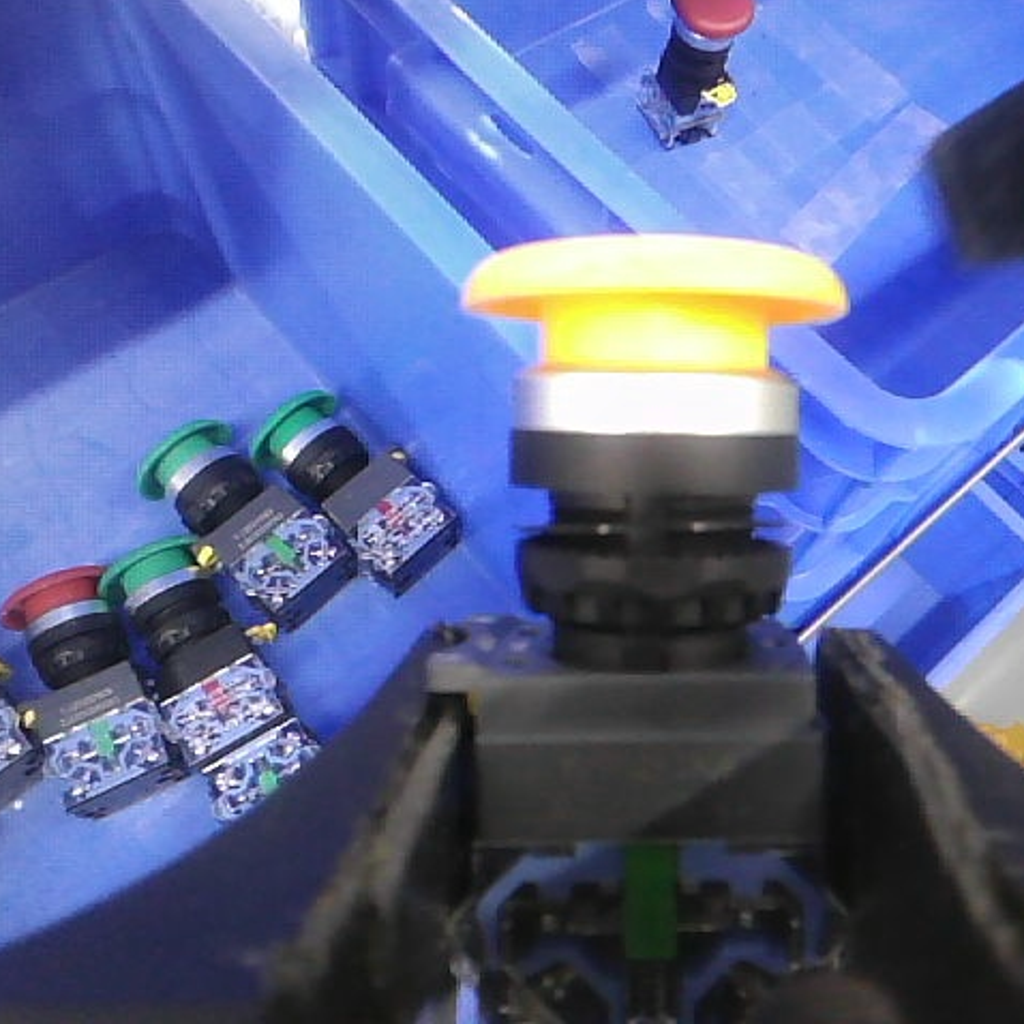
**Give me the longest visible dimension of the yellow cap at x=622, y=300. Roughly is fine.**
roughly 3 cm

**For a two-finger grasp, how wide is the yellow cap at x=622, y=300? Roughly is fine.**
roughly 1 cm

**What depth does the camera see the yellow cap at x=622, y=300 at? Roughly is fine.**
roughly 8 cm

